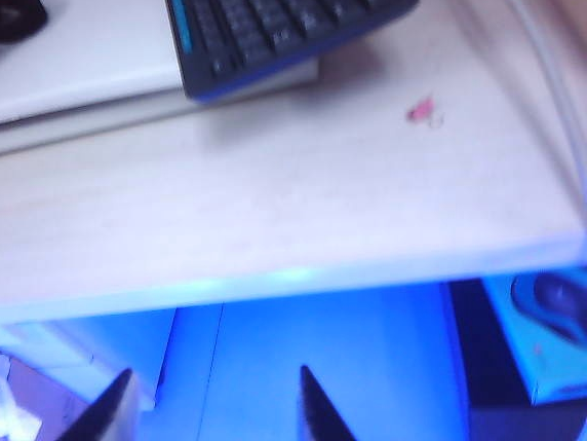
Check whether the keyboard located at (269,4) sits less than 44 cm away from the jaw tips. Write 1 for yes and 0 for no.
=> 1
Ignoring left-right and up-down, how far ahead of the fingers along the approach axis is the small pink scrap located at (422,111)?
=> I'd say 8.8 in.
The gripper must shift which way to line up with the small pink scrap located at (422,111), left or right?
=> Going by the photo, right.
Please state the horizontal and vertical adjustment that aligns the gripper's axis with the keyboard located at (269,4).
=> The in-plane displacement from the gripper axis to the keyboard located at (269,4) amounts to 0.3 in right and 1.1 in up.
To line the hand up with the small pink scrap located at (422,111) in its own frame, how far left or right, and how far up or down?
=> It's 4.2 in right and 1.2 in down in the gripper's frame.
